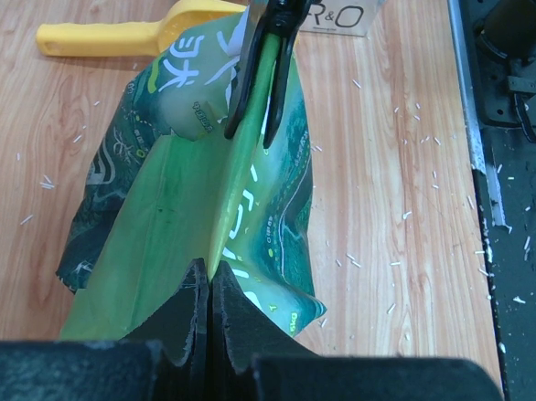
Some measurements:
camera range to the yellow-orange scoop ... 0.34 m.
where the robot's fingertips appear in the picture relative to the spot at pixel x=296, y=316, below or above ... Above.
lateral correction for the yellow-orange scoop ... Left.
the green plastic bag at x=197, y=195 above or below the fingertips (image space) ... Above.
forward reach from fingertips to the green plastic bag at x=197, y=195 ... 0.03 m.
